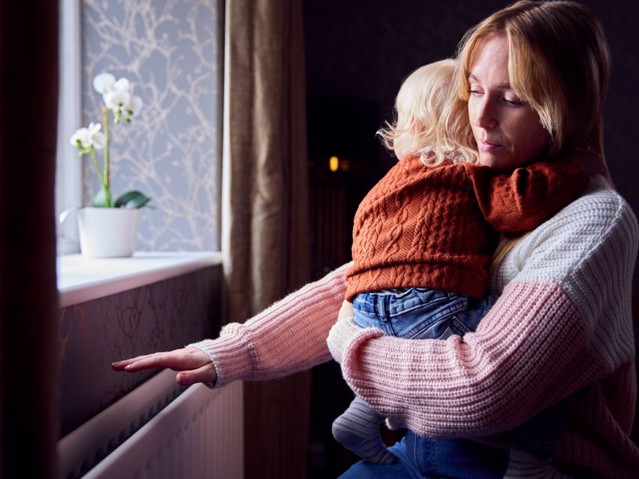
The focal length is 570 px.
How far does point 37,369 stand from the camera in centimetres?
45

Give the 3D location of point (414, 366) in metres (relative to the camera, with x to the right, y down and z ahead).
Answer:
(0.13, 0.17, 0.77)

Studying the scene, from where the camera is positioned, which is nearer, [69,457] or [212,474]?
[69,457]

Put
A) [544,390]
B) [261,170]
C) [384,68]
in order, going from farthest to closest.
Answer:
1. [384,68]
2. [261,170]
3. [544,390]

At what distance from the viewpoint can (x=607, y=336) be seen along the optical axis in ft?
2.54

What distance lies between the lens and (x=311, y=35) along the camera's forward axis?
303cm

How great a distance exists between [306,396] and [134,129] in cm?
105

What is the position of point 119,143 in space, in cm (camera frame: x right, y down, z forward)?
(-63, -30, 178)

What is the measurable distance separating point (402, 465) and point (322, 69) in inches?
95.1

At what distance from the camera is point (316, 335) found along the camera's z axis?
107 cm

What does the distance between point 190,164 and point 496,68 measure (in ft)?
3.88

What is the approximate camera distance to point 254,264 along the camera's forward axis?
68.4 inches

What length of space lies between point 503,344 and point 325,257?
197 cm

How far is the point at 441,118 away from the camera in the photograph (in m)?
1.02

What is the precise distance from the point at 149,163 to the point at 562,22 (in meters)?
1.32

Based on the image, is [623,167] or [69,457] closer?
[69,457]

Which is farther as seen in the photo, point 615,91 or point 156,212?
point 615,91

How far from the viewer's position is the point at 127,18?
5.81 ft

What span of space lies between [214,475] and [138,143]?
1026mm

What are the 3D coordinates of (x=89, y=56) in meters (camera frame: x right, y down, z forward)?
(-0.71, -0.56, 1.75)

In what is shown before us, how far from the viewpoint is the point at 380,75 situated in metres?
3.03

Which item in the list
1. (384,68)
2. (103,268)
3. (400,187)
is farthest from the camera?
(384,68)

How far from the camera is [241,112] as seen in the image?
171 centimetres
